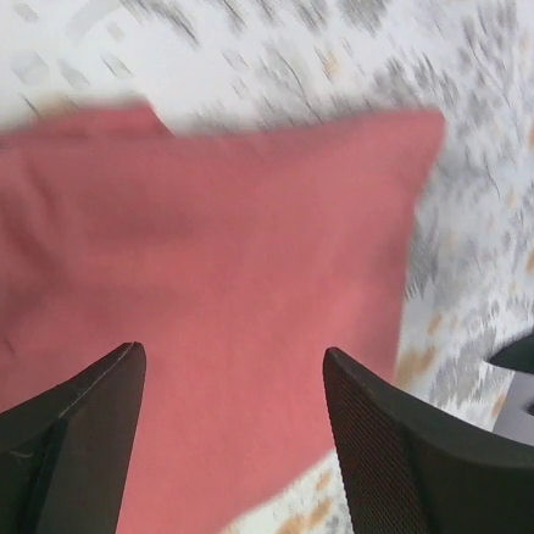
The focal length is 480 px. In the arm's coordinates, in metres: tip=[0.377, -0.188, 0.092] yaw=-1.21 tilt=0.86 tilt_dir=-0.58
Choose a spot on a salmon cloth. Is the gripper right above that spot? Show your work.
Salmon cloth: at (90, 231)
Where the gripper would land: (142, 306)
Offset right in the picture ≈ -0.017 m
Offset up in the picture ≈ 0.032 m
Picture right, in the arm's axes = (cos(yaw), sin(yaw)) = (cos(-1.21), sin(-1.21)) = (0.353, -0.936)
Picture up, in the arm's axes = (-sin(yaw), cos(yaw)) = (0.936, 0.353)
Move = offset right × picture right + offset up × picture up = -0.017 × (0.353, -0.936) + 0.032 × (0.936, 0.353) = (0.024, 0.027) m
Goal = tip + move = (0.377, -0.188) + (0.024, 0.027) = (0.401, -0.161) m
Distance to move = √(0.024² + 0.027²) = 0.036 m
Lined up (within 0.02 m)? 0.036 ≥ 0.02, so no
